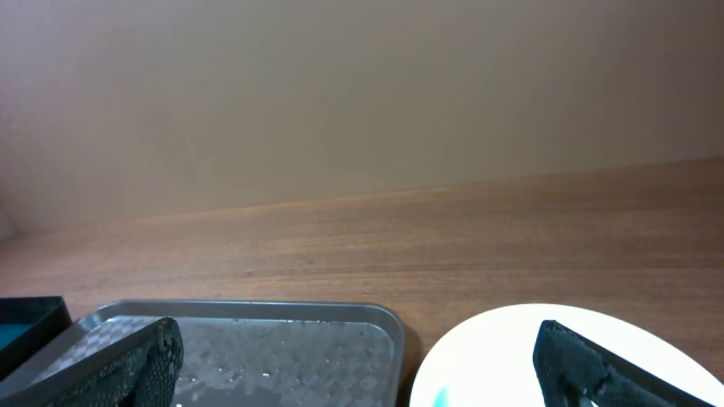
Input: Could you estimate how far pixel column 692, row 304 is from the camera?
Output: The z-distance from the camera to pixel column 692, row 304 is 11.9 inches.
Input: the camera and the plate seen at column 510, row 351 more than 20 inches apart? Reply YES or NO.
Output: NO
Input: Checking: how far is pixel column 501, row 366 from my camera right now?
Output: The z-distance from the camera to pixel column 501, row 366 is 11.0 inches.
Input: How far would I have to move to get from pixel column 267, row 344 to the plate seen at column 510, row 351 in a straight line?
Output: Pixel column 267, row 344 and the plate seen at column 510, row 351 sit about 8.7 inches from each other.
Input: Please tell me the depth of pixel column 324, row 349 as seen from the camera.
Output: From the viewpoint of this photo, pixel column 324, row 349 is 13.2 inches away.
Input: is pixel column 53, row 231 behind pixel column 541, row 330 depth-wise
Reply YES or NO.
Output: YES
